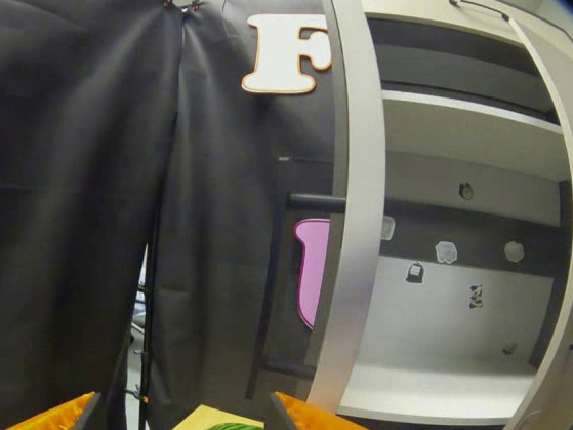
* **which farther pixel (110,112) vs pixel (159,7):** Pixel (159,7).
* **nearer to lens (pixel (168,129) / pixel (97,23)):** Pixel (97,23).
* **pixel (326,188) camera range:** 0.77 m.
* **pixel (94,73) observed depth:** 0.53 m.
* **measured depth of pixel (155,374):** 0.75 m.
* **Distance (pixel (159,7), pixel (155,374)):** 1.22 m.
